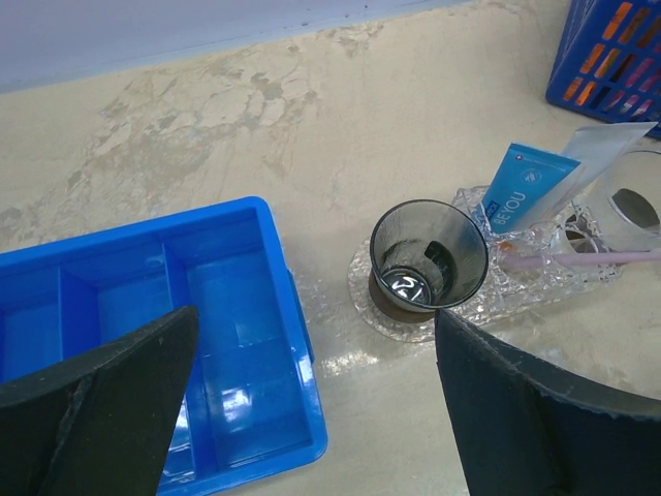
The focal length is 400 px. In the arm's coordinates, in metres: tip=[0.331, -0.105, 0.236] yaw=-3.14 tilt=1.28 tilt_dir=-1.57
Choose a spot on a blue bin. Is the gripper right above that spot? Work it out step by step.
Blue bin: pixel (74, 293)
Going straight down, the gripper lands at: (324, 388)
Error right in the image ~ -0.206 m
Error up in the image ~ 0.067 m
Image right, in the arm's axes = (cos(yaw), sin(yaw)) = (cos(-3.14), sin(-3.14)) = (-1.000, -0.002)
Image up, in the arm's axes = (-sin(yaw), cos(yaw)) = (0.002, -1.000)
Move = error right * image right + error up * image up = -0.206 * (-1.000, -0.002) + 0.067 * (0.002, -1.000) = (0.206, -0.067) m
Target = tip + move = (0.331, -0.105) + (0.206, -0.067) = (0.537, -0.172) m
Distance to move = sqrt(0.206**2 + (-0.067)**2) = 0.217 m
Lined up (within 0.02 m)? 0.217 >= 0.02, so no
